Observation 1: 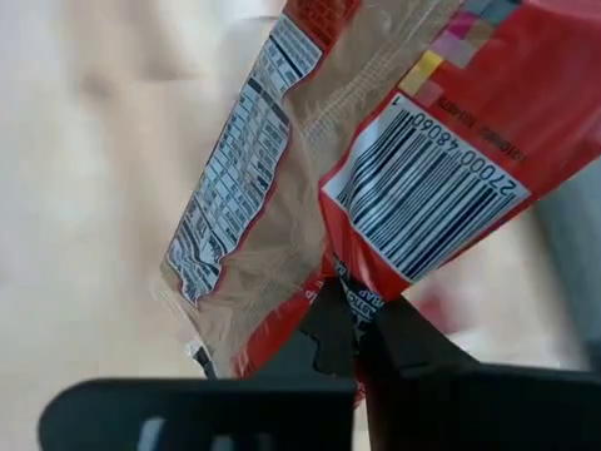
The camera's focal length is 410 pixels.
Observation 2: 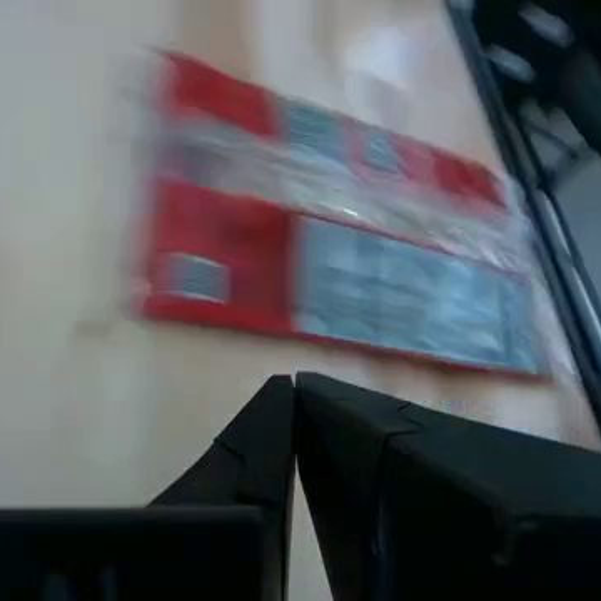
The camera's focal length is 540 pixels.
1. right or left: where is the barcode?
left
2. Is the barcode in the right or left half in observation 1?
right
